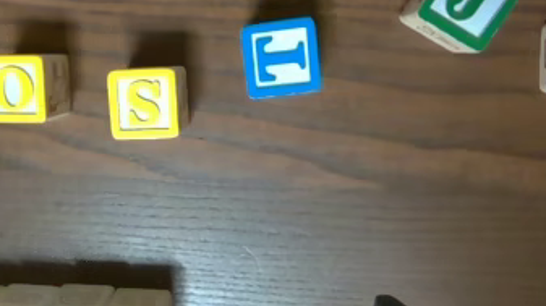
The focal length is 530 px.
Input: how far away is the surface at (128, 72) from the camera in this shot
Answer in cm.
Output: 22.0cm
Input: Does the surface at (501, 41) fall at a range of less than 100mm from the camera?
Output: No
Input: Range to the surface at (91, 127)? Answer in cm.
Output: 25.4cm
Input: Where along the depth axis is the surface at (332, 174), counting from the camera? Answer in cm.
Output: 25.8cm
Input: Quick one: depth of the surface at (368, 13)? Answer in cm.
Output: 24.5cm
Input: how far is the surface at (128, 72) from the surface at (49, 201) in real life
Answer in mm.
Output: 91mm
